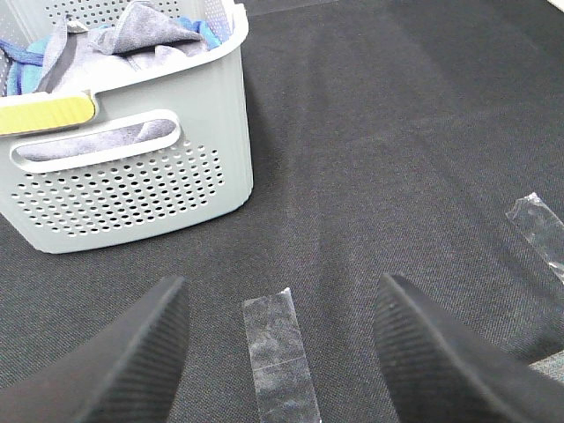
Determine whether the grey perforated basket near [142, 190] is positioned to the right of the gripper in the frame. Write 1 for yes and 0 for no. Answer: 0
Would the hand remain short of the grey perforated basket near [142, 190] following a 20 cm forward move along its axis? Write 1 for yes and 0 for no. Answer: 1
